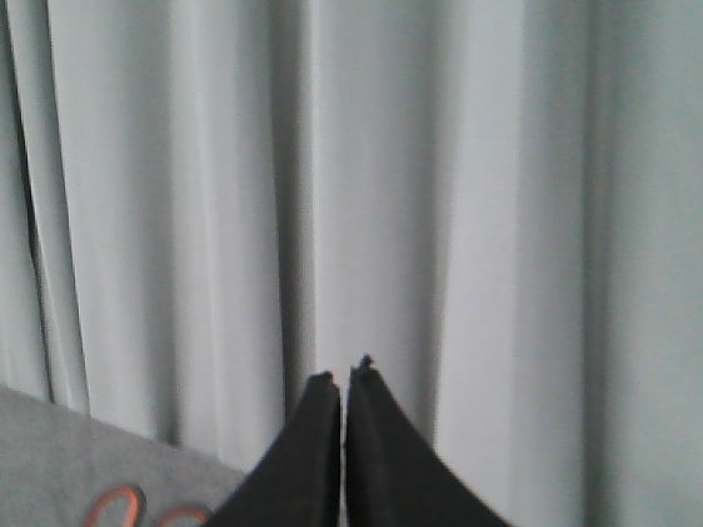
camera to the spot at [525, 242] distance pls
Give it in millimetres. The spot at [525, 242] sits about 432 millimetres away.
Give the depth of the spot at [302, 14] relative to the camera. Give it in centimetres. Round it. About 50 centimetres.
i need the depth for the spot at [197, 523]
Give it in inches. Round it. Looks like 22 inches.
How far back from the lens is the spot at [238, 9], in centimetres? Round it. It's about 50 centimetres away.
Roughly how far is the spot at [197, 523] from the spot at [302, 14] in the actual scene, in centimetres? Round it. They're about 45 centimetres apart.
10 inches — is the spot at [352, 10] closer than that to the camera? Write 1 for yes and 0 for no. 0
